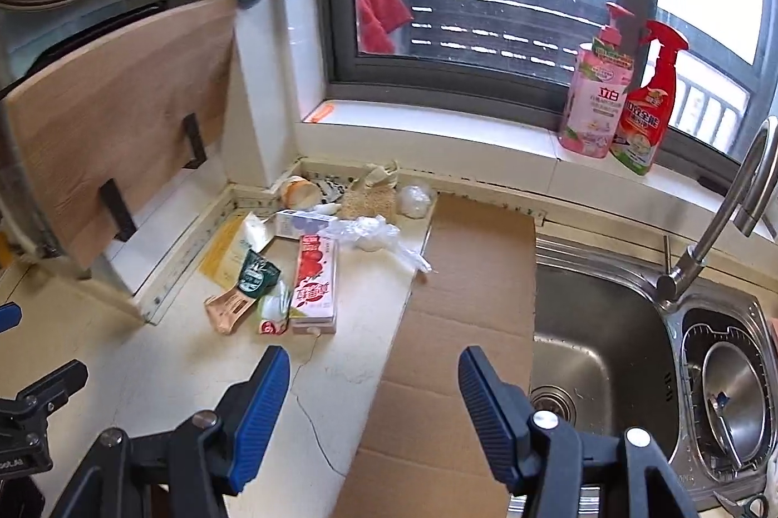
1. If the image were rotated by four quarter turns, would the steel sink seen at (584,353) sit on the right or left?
right
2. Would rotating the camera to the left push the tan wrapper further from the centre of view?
no
